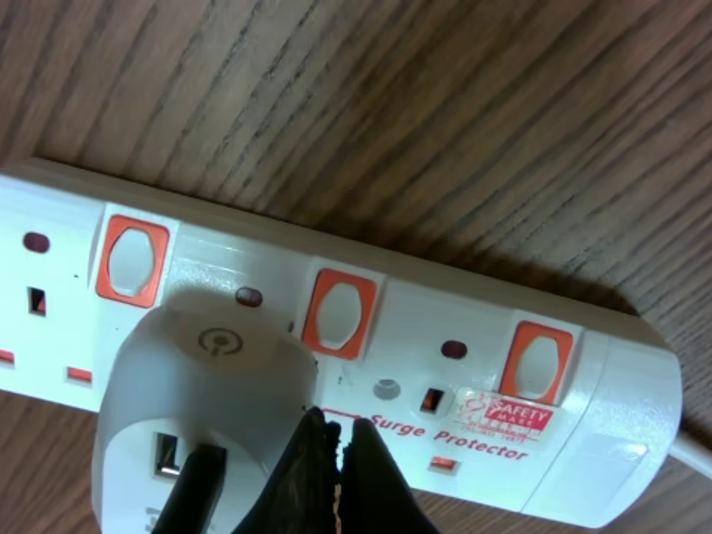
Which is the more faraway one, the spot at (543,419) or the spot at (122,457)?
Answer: spot at (543,419)
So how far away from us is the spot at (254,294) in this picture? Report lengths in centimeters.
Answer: 12.2
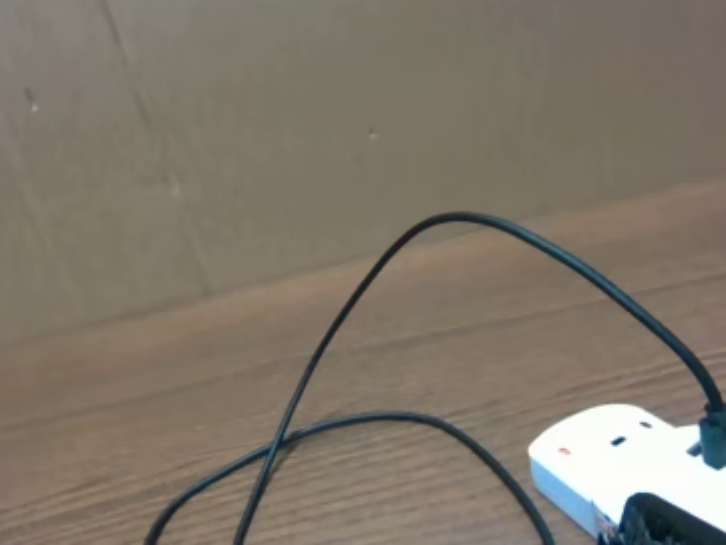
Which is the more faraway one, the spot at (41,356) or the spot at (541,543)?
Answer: spot at (41,356)
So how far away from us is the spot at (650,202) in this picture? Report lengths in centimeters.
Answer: 59.5
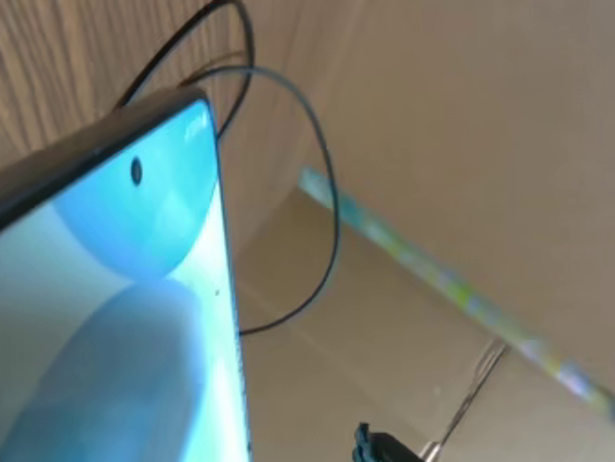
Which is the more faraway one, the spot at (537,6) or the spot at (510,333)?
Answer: spot at (510,333)
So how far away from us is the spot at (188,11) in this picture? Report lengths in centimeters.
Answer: 31.9
